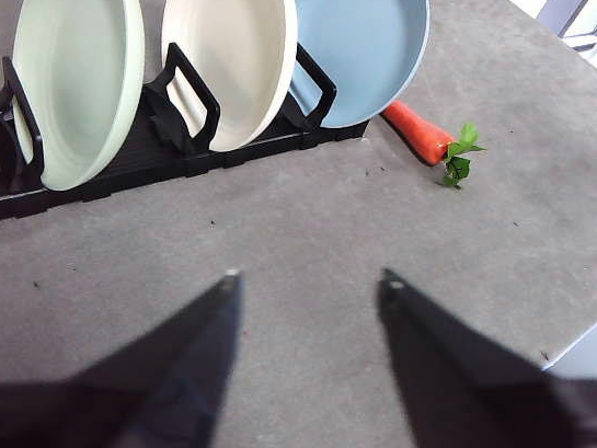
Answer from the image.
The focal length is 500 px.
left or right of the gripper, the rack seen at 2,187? left
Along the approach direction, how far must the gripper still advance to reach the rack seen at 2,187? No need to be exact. 26 centimetres
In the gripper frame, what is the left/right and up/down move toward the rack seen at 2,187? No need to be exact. 25 centimetres to the left, 7 centimetres down
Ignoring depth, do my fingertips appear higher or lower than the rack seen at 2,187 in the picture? lower
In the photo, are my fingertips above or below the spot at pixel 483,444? above
